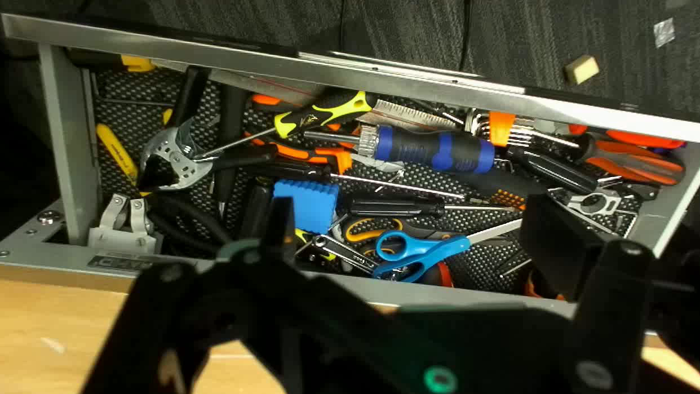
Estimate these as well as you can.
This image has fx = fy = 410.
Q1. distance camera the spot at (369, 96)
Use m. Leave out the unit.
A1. 0.403

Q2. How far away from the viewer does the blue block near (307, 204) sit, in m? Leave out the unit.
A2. 0.439

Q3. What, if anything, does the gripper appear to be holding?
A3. The gripper doesn't appear to be holding anything.

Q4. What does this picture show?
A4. An open metal drawer cluttered with hand tools such as screwdrivers and scissors, seen from above with dark gripper parts in the foreground.

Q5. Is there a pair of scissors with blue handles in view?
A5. Yes, there is a pair of scissors with blue handles.

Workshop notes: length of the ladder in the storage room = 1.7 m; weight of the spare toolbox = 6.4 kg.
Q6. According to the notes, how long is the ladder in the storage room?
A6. 1.7 m

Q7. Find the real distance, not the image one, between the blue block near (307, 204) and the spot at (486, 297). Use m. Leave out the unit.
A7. 0.252

